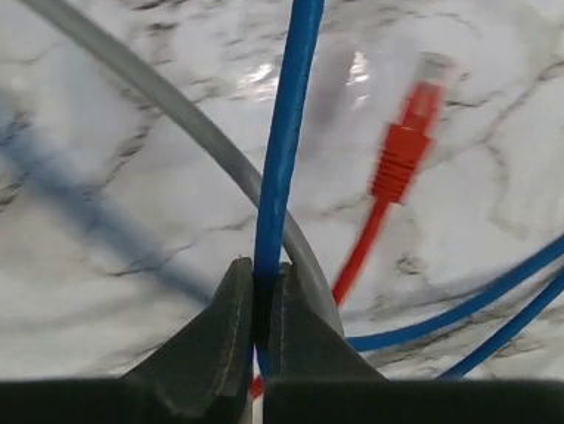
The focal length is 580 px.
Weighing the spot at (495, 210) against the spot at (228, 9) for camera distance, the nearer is the spot at (228, 9).
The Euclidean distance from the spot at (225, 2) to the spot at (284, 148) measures 7 cm.
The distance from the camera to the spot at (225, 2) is 17 cm.
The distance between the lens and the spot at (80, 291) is 20 cm.
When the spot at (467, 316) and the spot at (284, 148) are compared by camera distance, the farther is the spot at (467, 316).
